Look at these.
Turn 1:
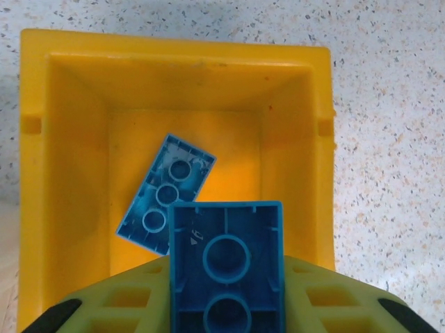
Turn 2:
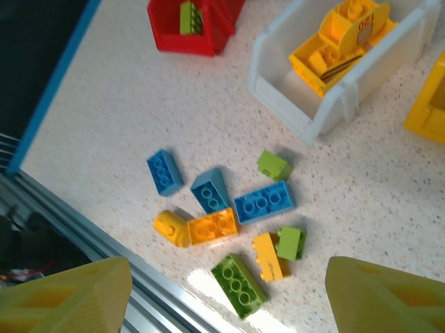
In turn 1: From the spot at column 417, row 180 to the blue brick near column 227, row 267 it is 0.197 m.
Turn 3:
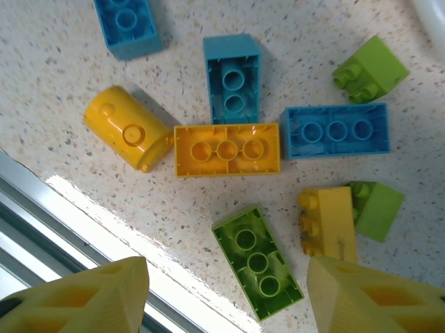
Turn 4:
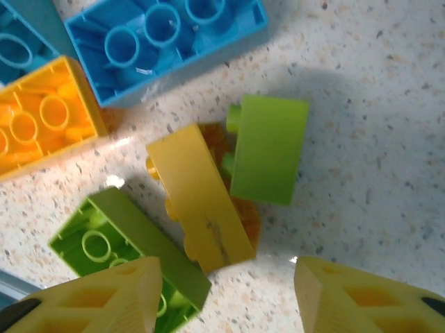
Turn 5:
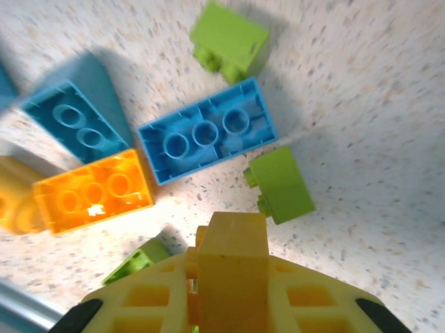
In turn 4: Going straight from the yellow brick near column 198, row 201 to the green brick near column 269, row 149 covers 0.028 m.
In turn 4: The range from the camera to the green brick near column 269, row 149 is 0.080 m.
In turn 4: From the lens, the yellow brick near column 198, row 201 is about 0.088 m away.
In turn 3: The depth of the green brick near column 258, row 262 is 0.168 m.
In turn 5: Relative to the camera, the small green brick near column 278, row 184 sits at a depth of 0.120 m.
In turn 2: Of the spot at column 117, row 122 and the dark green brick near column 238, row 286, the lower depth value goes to the dark green brick near column 238, row 286.
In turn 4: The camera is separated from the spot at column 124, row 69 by 0.106 m.
